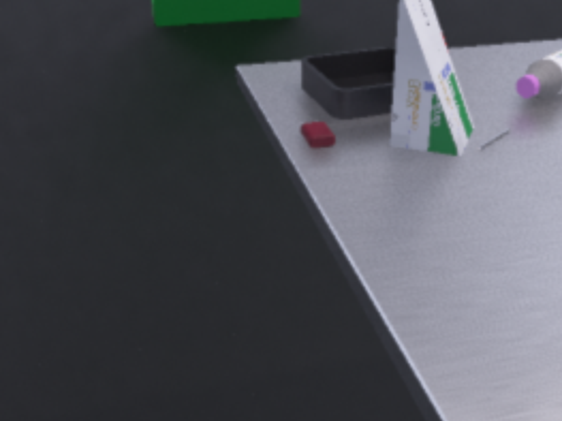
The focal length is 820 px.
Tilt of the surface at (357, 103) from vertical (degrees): 0 degrees
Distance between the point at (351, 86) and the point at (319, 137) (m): 0.214 m
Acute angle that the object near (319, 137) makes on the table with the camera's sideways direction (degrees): 76 degrees
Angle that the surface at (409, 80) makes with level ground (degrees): 90 degrees
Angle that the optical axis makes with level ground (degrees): 30 degrees
